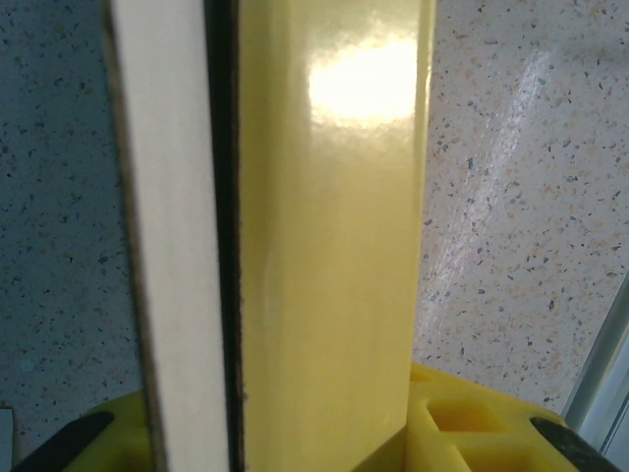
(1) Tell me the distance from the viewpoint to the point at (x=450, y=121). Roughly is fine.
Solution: Around 18 centimeters.
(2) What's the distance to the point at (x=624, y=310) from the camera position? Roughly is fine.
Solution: Depth: 20 centimeters.
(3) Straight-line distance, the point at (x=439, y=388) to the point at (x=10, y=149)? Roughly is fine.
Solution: Best guess: 21 centimeters.
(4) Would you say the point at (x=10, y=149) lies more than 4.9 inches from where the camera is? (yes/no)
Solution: Yes.
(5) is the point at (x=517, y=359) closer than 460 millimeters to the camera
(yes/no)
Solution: Yes.
